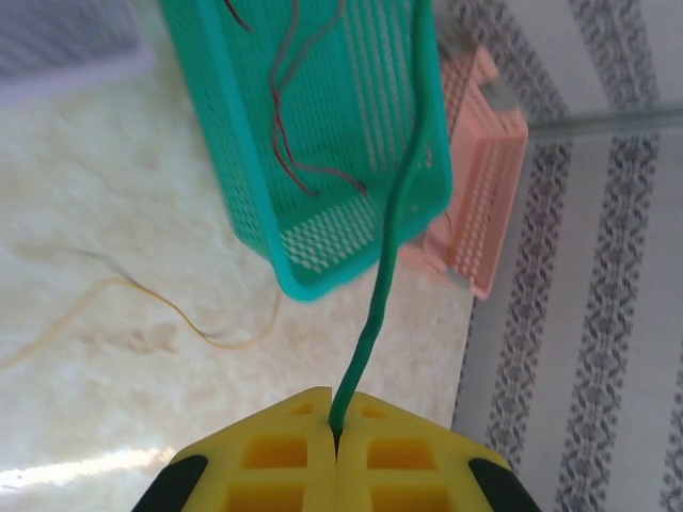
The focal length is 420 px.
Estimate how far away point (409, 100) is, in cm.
45.1
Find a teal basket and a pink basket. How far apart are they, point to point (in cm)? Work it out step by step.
Teal basket: pixel (347, 100), depth ≈ 47.9 cm
Pink basket: pixel (489, 133), depth ≈ 70.3 cm
Offset in the image plane ≈ 24.7 cm
Depth offset = 70.3 - 47.9 = 22.4 cm
Distance = √(offset in the image plane² + depth offset²) = √(24.7² + 22.4²) = 33.3 cm
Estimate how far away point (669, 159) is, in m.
0.68
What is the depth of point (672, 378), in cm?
63.3
